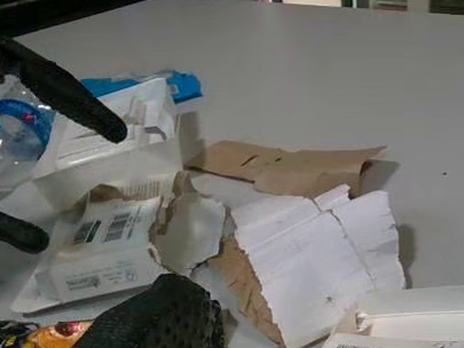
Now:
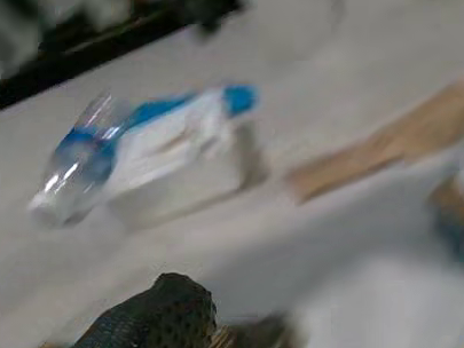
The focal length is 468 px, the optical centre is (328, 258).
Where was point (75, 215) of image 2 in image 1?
[1, 189]
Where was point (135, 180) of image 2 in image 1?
[69, 159]
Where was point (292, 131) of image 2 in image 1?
[236, 124]
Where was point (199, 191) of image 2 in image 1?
[136, 176]
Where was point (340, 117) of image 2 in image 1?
[285, 116]
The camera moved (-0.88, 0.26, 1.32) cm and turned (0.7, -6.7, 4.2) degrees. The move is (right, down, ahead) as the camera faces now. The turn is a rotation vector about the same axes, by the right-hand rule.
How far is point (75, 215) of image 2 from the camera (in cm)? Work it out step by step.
In image 1: (1, 189)
Lens distortion: small
Corrected for the turn = (1, 189) rotated by (-0.7, 6.7, -4.2) degrees = (73, 220)
Shift in y = 220 - 215 = 5 px, too small to triangulate
Depth: about 37.7 cm
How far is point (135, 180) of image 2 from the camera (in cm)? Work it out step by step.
In image 1: (69, 159)
Lens distortion: small
Corrected for the turn = (69, 159) rotated by (-0.7, 6.7, -4.2) degrees = (131, 186)
Shift in y = 186 - 180 = 6 px, too small to triangulate
Depth: about 34.1 cm
